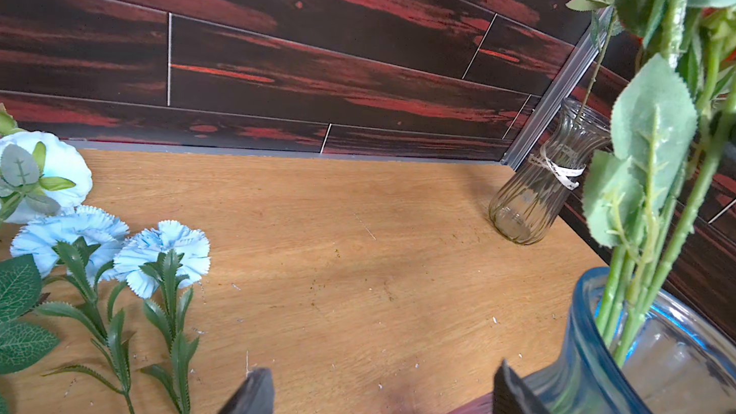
vertical aim offset for the stem seen at (128,389), gripper frame:
13.4 centimetres down.
left or right from the fingertips to the stem seen at (128,389):
Left.
the stem seen at (128,389) forward distance from tips along the tool axis:
8.9 centimetres.
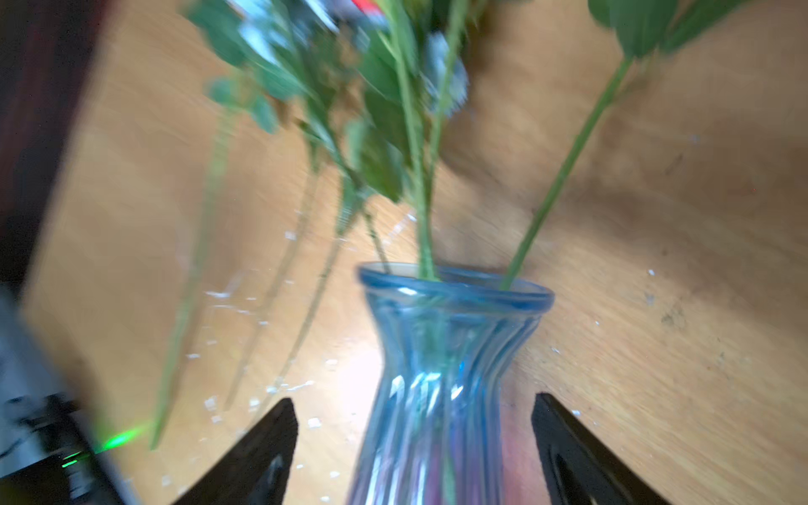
vertical aim offset for the thin green stalk seen at (217,169), gripper frame:
3.2 centimetres up.
left or right from the fingertips to the stem seen at (301,228):
Left.
the thin green stalk seen at (217,169) forward distance from tips along the tool axis:
21.2 centimetres.
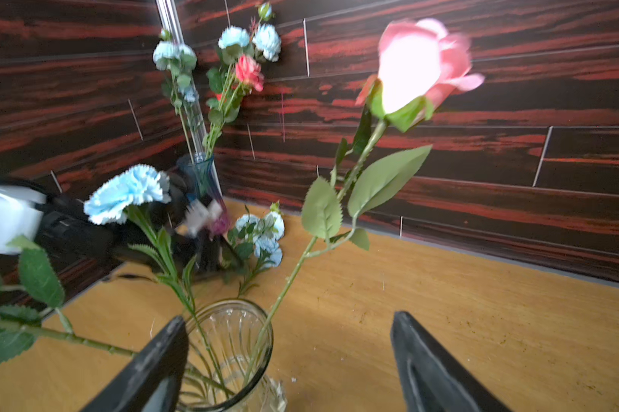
vertical aim offset for the bloom seen at (423,55), gripper frame:
8.2 centimetres up.
left or right from the fingertips to the bloom seen at (423,55):
Right.
the bloom seen at (423,55) forward distance from tips along the tool axis:
10.8 centimetres.
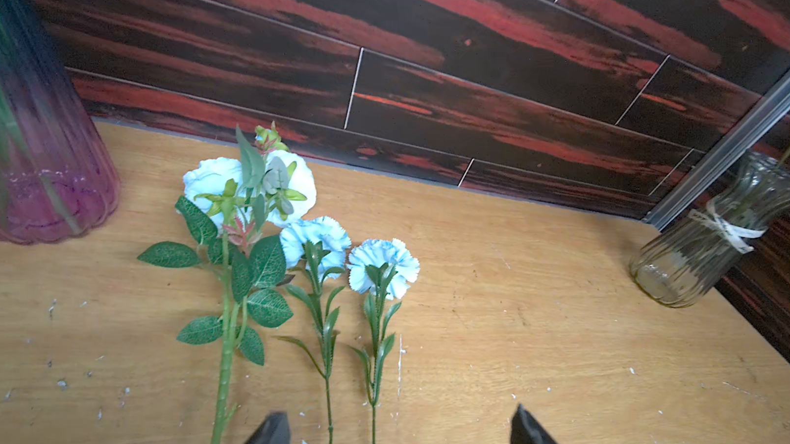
vertical aim offset for the vase seen at (19,163), gripper frame:
2.6 centimetres up.
left or right from the fingertips to the blue bloom seen at (376,253):
Left.
the vase seen at (19,163) forward distance from tips along the tool axis:
17.7 centimetres.
